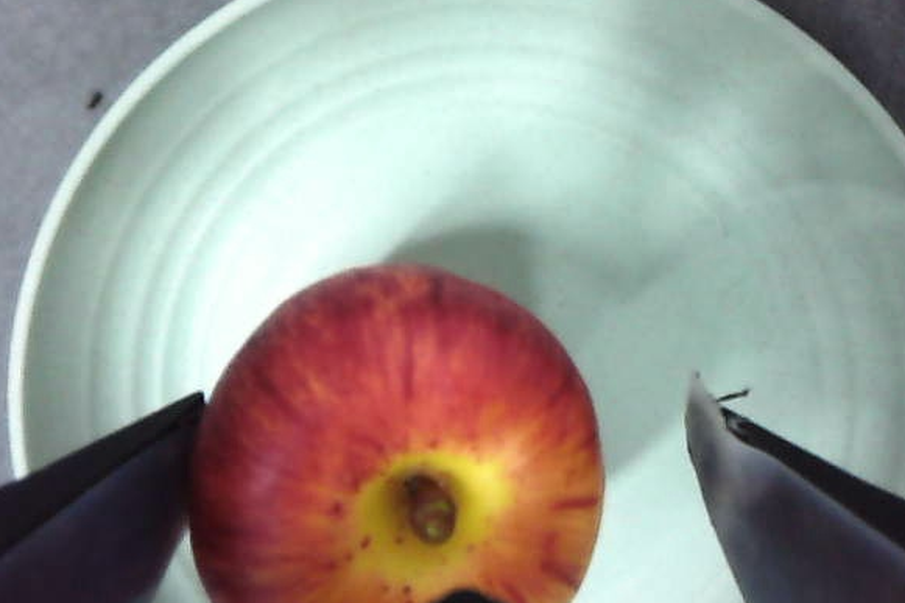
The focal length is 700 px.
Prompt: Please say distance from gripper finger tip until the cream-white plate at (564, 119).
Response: Roughly 0.074 m.

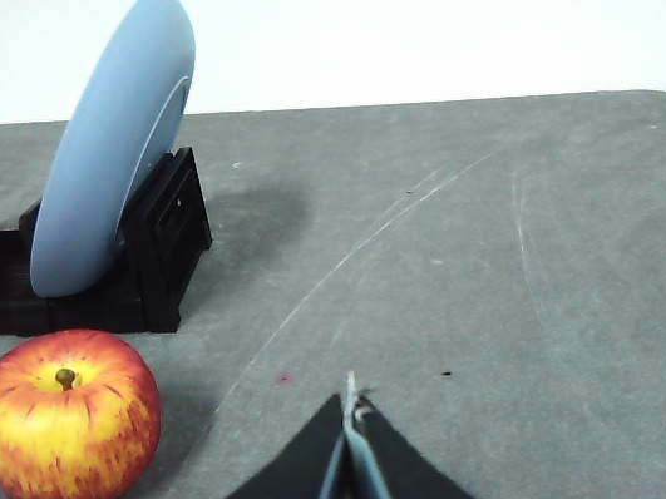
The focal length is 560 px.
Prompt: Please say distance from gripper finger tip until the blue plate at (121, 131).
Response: Roughly 0.202 m.

